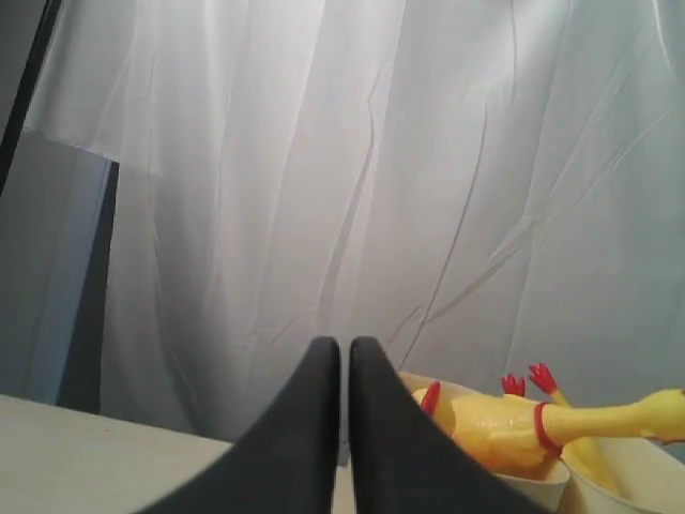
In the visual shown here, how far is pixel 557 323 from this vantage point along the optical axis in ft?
2.751

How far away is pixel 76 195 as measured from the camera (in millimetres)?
977

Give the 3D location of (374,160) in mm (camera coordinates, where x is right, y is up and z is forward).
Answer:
(51, 113, 815)

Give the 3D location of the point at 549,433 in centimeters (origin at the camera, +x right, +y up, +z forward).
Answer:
(20.0, -19.2, 51.1)

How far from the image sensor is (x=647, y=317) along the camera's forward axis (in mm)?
844

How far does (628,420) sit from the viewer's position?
0.468 m

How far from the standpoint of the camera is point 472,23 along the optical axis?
80.5 cm

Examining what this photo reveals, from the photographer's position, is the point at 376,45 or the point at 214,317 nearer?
the point at 376,45

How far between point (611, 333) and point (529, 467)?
409 millimetres

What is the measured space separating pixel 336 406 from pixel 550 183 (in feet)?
2.625

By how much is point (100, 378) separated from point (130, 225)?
298 millimetres

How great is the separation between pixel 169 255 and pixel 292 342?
0.834 feet

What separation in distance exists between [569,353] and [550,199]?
0.247 m

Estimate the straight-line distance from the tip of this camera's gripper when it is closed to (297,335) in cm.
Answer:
74.7

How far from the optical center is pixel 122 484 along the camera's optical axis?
55.0 centimetres

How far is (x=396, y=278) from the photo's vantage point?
0.829 metres

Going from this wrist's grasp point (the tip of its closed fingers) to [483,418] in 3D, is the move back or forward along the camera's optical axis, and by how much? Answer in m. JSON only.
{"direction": "forward", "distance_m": 0.432}

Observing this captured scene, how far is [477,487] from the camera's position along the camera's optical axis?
0.064m

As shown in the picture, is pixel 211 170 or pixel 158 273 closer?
pixel 211 170

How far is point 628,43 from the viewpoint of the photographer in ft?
2.664

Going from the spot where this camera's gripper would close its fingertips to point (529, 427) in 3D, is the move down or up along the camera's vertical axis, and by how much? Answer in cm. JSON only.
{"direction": "down", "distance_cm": 15.9}

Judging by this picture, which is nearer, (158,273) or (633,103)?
(633,103)

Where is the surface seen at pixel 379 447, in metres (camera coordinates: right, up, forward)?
(0.005, -0.030, 0.075)

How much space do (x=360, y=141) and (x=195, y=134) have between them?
0.264m

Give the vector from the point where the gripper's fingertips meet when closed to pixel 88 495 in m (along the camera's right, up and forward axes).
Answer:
(-0.248, -0.223, 0.399)
